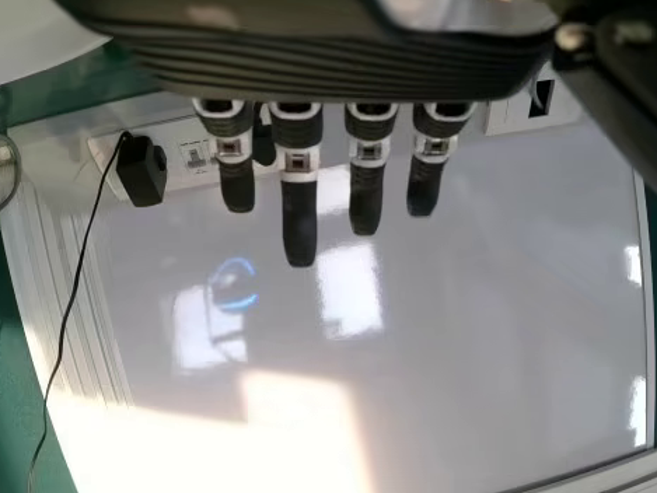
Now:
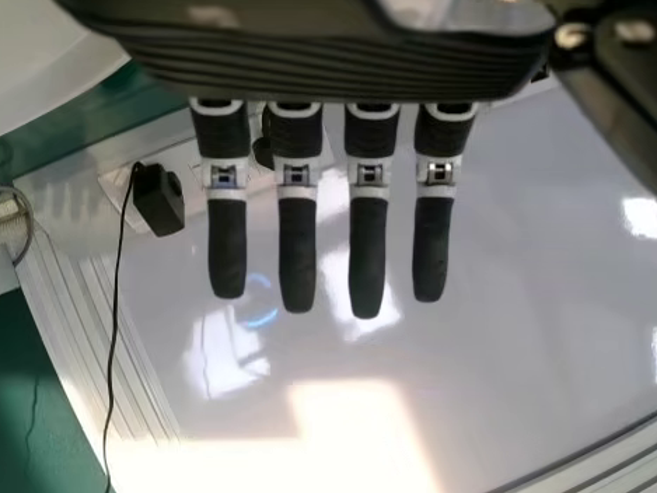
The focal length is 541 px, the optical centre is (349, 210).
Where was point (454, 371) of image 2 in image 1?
[406, 387]
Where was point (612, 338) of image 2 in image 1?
[571, 381]
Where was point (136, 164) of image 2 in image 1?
[125, 133]
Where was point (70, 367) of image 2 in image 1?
[35, 317]
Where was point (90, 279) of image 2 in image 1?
[68, 236]
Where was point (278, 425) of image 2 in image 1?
[228, 408]
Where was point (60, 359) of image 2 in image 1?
[27, 308]
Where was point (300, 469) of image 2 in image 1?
[240, 456]
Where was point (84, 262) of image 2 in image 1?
[65, 218]
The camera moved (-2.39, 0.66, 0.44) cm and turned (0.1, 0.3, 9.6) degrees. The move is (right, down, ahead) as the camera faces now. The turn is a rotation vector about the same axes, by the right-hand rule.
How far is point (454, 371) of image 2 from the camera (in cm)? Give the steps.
Same point in image 1: (406, 387)
Lens distortion: too large to triangulate
Estimated depth ≈ 58.1 cm
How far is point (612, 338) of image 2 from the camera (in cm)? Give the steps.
Same point in image 1: (571, 381)
Lens distortion: too large to triangulate
Estimated depth ≈ 60.2 cm
